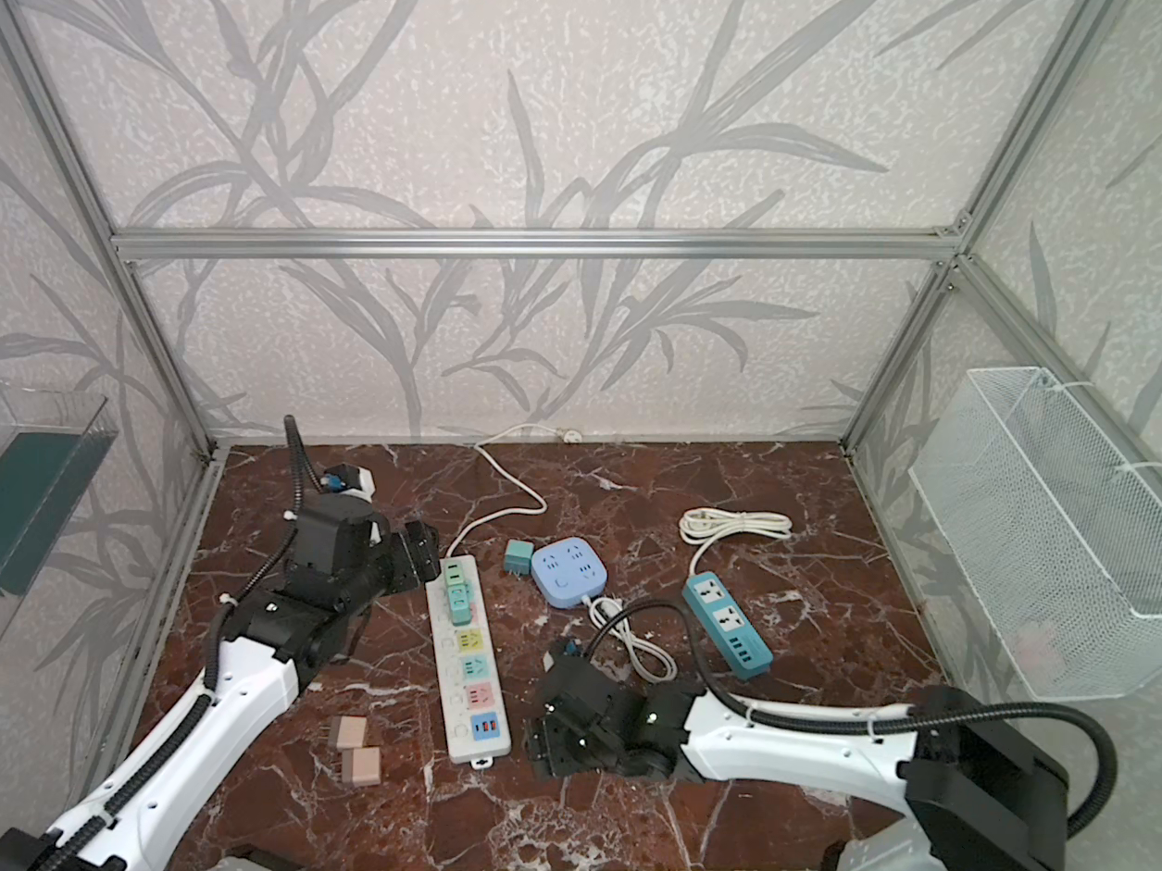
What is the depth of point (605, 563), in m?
1.060
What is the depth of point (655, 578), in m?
1.065
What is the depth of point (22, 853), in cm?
40.3
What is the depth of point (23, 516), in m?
0.656
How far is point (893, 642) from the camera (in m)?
0.998
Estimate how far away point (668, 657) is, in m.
0.972
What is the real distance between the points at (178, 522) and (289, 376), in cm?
32.4
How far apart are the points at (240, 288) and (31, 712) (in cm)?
64.8
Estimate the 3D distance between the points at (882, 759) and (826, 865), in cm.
29.2
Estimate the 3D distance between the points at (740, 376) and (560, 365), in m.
0.319
